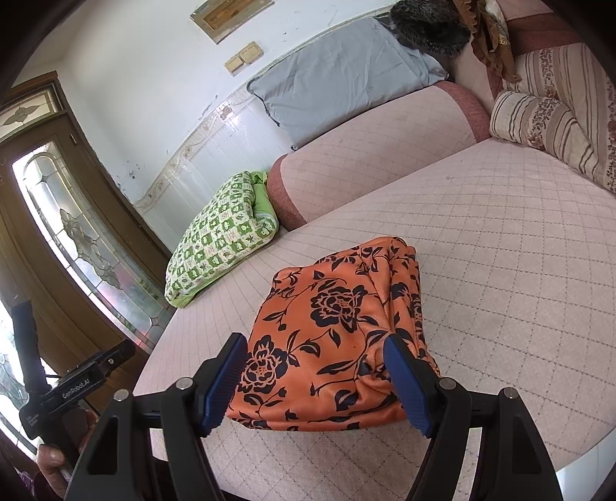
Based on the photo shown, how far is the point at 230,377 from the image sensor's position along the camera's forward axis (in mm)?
90

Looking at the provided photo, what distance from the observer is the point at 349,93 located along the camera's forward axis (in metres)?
0.639

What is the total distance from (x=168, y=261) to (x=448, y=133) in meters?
1.505

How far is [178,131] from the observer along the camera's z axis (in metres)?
0.919

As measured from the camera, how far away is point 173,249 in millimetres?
1294

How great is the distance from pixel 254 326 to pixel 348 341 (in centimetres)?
14.9

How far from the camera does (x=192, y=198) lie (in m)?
1.157

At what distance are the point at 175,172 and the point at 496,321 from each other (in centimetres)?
140.5

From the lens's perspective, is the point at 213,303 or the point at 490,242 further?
the point at 213,303

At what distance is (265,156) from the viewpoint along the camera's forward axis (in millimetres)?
972

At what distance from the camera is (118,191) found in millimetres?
1021

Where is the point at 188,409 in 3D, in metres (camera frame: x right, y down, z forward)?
(-0.042, 0.048, 0.063)

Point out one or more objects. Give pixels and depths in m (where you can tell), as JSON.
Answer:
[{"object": "striped cushion", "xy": [538, 119]}, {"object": "orange floral garment", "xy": [335, 339], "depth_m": 0.231}]

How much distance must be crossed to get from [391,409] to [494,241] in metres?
0.267

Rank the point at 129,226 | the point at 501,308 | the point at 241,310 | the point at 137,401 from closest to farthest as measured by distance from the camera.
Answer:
the point at 137,401 < the point at 501,308 < the point at 241,310 < the point at 129,226

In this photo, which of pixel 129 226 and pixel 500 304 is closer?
pixel 500 304

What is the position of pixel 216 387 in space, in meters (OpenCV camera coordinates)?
(-0.035, 0.044, 0.075)

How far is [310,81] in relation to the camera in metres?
0.651
